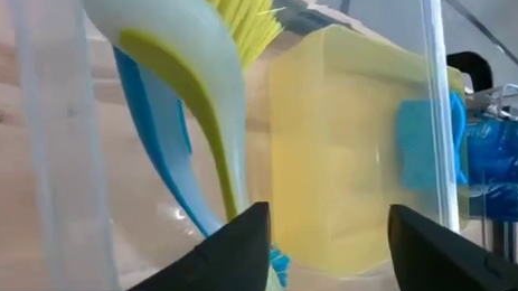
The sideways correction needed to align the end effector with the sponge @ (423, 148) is 58 millimetres right.
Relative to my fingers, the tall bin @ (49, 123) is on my left.
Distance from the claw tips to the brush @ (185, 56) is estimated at 65 millimetres.
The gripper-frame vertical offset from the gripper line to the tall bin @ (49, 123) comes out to 8 millimetres up.
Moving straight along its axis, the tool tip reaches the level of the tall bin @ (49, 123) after 90 millimetres.
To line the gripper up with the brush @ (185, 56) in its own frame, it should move 44 millimetres left and 48 millimetres up.
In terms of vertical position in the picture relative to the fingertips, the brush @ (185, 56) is further up.
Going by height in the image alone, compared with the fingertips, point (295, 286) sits lower.
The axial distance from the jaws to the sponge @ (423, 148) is 101 millimetres.
